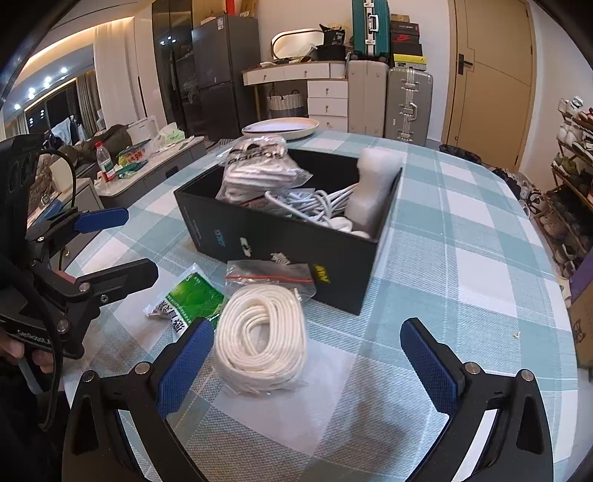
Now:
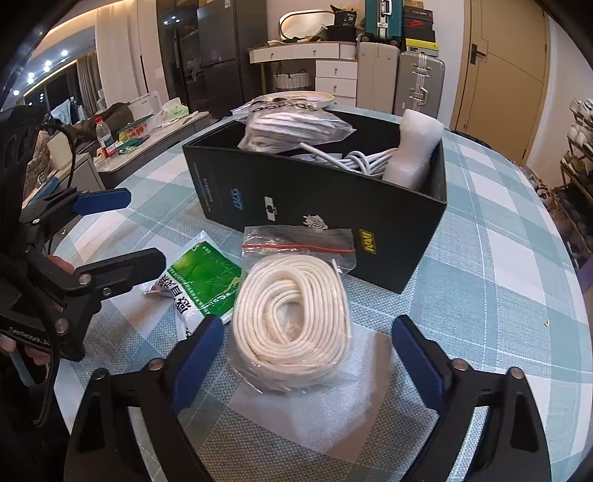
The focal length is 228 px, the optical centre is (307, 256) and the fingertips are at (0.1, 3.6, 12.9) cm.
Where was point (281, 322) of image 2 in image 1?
[253, 338]
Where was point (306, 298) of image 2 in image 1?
[272, 320]
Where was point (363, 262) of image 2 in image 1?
[322, 289]
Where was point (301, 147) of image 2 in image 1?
[265, 196]
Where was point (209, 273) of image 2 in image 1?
[199, 299]
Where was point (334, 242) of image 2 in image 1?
[296, 274]
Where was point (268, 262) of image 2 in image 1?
[244, 291]
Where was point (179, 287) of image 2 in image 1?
[175, 311]
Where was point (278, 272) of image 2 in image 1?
[251, 299]
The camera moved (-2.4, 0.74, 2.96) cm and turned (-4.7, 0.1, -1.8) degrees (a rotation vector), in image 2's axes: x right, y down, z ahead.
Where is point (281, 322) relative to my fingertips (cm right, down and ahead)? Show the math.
In image 1: (253, 338)
Lens distortion: too large to triangulate
Estimated depth: about 11.5 cm
Right of the camera = (x - centre x) * depth / focal length = (281 - 307) * 11.5 / 228 = -1.3 cm
Down from the camera = (y - centre y) * depth / focal length = (322 - 256) * 11.5 / 228 = 3.3 cm
Offset = (right, down, depth) - fingertips = (-1.3, 3.3, 11.5) - (0.1, 3.6, 12.9) = (-1.4, -0.3, -1.4) cm
Is that point where the fingertips would close? yes
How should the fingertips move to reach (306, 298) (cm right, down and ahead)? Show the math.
In image 1: (272, 320)
Lens distortion: small
Without the rotation = (272, 320) rotated by (4.7, -0.1, 1.8) degrees = (271, 299)
Parallax in x = 271 - 306 = -35 px
Pixels from centre = 271 - 307 = -36 px
Depth = (focal length * move right - pixels from centre * move ahead) / parallax = (228 * (-2.4) - (-36) * 2.96) / (-35) = (-547.2 - (-106.56)) / (-35) = -440.64 / (-35) = 12.6 cm
Right of the camera = (x - centre x) * depth / focal length = (306 - 307) * 12.6 / 228 = -0.1 cm
Down from the camera = (y - centre y) * depth / focal length = (298 - 256) * 12.6 / 228 = 2.3 cm
Offset = (right, down, depth) - fingertips = (-0.1, 2.3, 12.6) - (0.1, 3.6, 12.9) = (-0.2, -1.3, -0.3) cm
Is that point where the fingertips would close? maybe
